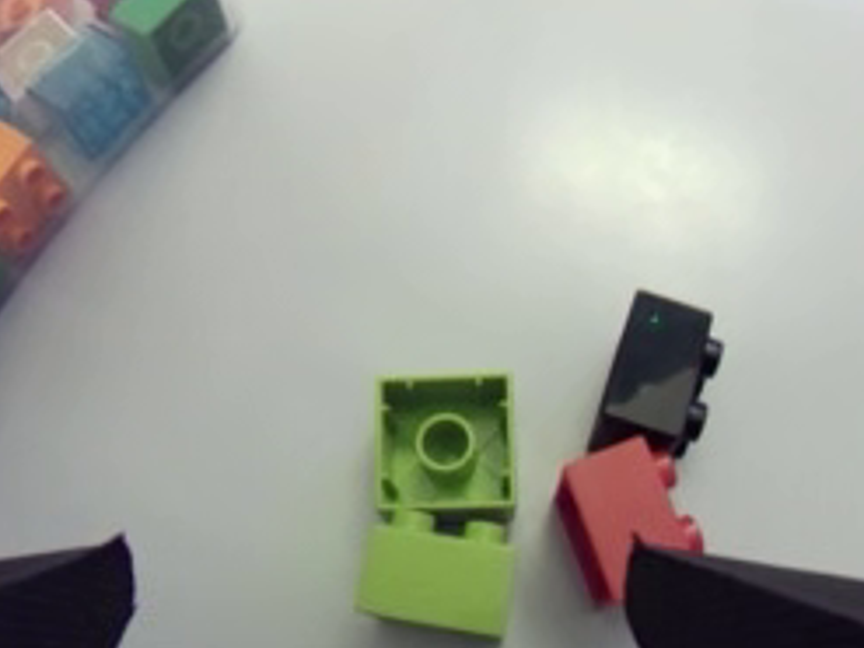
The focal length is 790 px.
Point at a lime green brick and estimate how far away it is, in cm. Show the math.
Position in the image: (435, 576)
Opposite edges: (365, 561), (510, 583)
Apparent size = √((510 − 365)² + (583 − 561)²) = 147 px
True size ≈ 3.0 cm
Depth = focal length × true size / apparent size = 790 × 3.0 / 147 = 16.1 cm
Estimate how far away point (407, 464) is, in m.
0.19
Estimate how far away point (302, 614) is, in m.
0.19
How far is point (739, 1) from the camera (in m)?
0.24
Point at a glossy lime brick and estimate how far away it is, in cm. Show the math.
Position in the image: (445, 415)
Opposite edges: (379, 448), (512, 448)
Apparent size = 512 − 379 = 133 px
True size ≈ 3.2 cm
Depth = focal length × true size / apparent size = 790 × 3.2 / 133 = 19.0 cm
